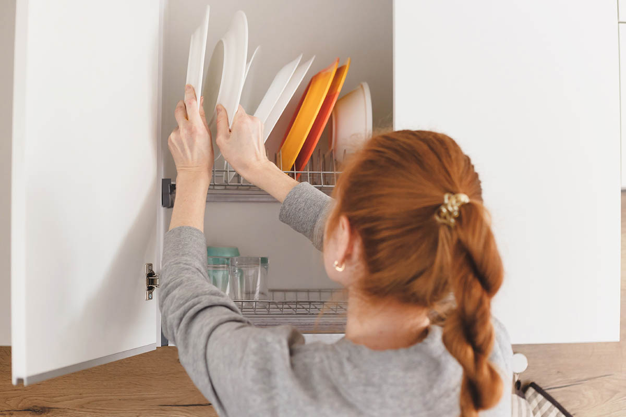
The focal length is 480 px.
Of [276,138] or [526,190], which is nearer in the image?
[526,190]

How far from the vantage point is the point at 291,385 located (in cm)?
56

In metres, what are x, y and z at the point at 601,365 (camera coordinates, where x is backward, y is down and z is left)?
(-1.37, 0.45, -0.82)

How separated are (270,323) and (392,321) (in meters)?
0.35

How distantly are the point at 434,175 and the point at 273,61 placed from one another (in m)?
0.68

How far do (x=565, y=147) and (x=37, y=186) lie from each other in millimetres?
887

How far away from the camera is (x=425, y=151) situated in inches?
22.6

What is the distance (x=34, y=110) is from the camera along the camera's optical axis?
21.9 inches

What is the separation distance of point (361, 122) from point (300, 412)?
582 mm

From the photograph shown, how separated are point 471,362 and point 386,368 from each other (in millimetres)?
99

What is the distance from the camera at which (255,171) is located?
87cm

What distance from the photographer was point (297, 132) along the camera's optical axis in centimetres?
94

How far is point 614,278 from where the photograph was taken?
0.92 metres

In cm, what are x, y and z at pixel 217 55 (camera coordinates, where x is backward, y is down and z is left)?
(-99, -32, 20)

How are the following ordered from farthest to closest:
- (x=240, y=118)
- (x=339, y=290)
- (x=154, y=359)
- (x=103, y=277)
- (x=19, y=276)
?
(x=154, y=359) > (x=339, y=290) > (x=240, y=118) > (x=103, y=277) > (x=19, y=276)

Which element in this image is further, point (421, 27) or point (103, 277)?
point (421, 27)

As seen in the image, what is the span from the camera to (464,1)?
91cm

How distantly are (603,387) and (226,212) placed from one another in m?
1.17

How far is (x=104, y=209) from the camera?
28.2 inches

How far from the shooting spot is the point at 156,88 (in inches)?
35.2

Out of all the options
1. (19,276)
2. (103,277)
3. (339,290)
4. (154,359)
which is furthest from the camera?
(154,359)

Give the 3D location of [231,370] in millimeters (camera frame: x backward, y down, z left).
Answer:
(-579, 195, 98)
